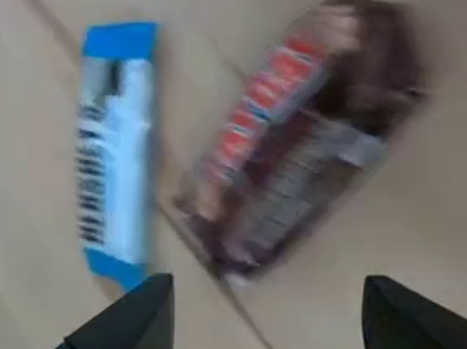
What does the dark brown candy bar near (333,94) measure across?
Somewhere near 4 centimeters.
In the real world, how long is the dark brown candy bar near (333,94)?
9 centimeters.
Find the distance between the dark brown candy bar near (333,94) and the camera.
14 centimeters.
